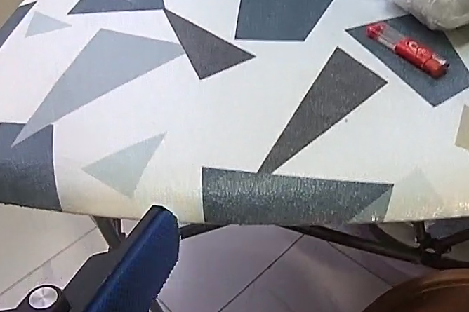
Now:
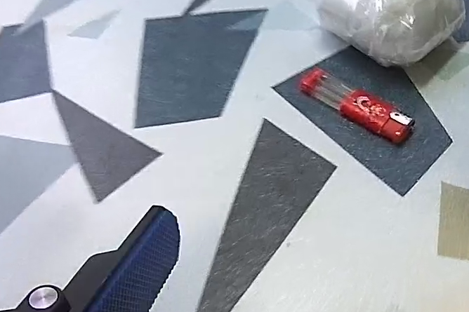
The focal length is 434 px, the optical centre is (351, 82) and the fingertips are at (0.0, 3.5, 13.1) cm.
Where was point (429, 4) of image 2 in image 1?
out of view
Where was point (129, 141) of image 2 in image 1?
[229, 46]
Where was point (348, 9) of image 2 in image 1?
out of view
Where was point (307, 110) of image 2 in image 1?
[370, 47]
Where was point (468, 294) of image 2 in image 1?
out of view
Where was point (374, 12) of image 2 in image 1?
out of view
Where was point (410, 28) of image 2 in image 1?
out of view
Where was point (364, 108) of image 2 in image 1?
[412, 49]
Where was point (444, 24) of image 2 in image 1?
out of view
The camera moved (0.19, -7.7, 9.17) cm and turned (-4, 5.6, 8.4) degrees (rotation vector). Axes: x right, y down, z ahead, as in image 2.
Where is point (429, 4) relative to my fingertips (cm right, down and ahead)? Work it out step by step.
Same point in image 1: out of view, so can't triangulate
Depth by eye ≈ 31.7 cm
Right of the camera ≈ 5.9 cm
Down from the camera ≈ -5.9 cm
From the fingertips = (right, down, depth) − fingertips = (5.9, -5.9, 31.7) − (0.0, 3.5, 13.1) = (5.9, -9.4, 18.6) cm
Between the fingers? no
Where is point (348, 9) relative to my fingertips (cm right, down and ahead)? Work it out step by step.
Same point in image 1: out of view, so can't triangulate
Depth by eye ≈ 31.6 cm
Right of the camera = (x − centre x) × depth ÷ focal length = (348 − 351) × 31.6 ÷ 434 = -0.2 cm
Down from the camera = (y − centre y) × depth ÷ focal length = (9 − 82) × 31.6 ÷ 434 = -5.3 cm
From the fingertips = (right, down, depth) − fingertips = (-0.2, -5.3, 31.6) − (0.0, 3.5, 13.1) = (-0.2, -8.8, 18.5) cm
Between the fingers? no
